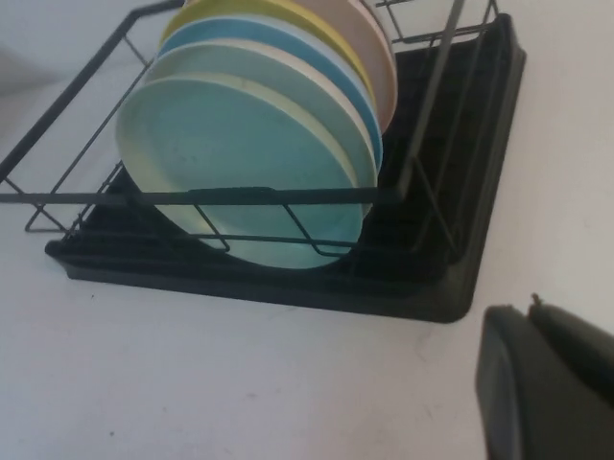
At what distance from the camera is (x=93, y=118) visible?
2.886ft

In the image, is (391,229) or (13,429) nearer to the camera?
(391,229)

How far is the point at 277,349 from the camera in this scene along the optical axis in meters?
0.446

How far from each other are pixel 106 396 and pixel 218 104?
0.271 meters

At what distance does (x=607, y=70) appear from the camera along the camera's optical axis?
492 millimetres

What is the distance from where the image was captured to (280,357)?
1.439 ft

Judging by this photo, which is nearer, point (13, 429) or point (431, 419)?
point (431, 419)

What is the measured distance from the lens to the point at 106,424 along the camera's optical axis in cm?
47.0

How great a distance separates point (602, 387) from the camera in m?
0.086

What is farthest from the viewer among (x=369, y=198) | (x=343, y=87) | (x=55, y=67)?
(x=55, y=67)

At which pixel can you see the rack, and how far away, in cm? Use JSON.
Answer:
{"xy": [460, 192], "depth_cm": 42.1}

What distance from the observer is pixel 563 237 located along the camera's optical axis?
0.404 meters

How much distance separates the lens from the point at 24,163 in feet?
2.889

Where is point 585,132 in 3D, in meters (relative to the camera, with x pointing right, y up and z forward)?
(0.224, 0.081, 0.457)

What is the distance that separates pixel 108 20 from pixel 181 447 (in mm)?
719

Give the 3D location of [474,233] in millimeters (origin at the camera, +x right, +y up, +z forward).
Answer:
(123, 2, 409)

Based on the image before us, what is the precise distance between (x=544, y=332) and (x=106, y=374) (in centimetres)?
47.1
